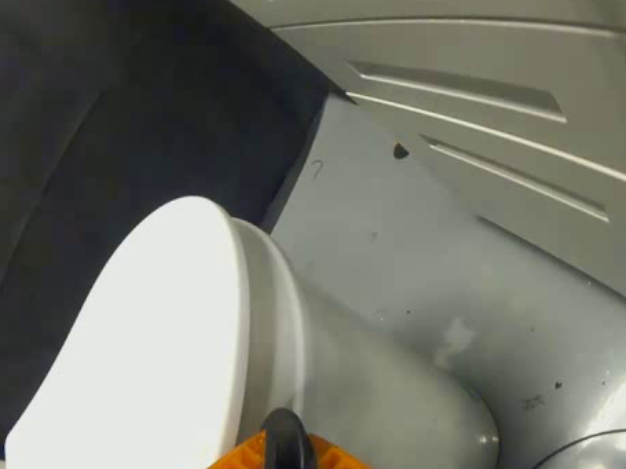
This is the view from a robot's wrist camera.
Q1. Pixel [80, 191] or pixel [227, 131], which one's closer?
A1. Pixel [80, 191].

Q2. What distance is pixel [226, 65] from the camera at? I need it in centimetres.
A2. 106.0cm.

Q3. Tell me if pixel [160, 145] is beyond 200cm from the camera.
A3. No.

Q4. Which has the larger distance to the camera, pixel [617, 343] or pixel [41, 271]?
A4. Pixel [41, 271].

Q5. Tell me the distance from the viewpoint to pixel [51, 198]. I need it in centimetres.
A5. 86.6cm.

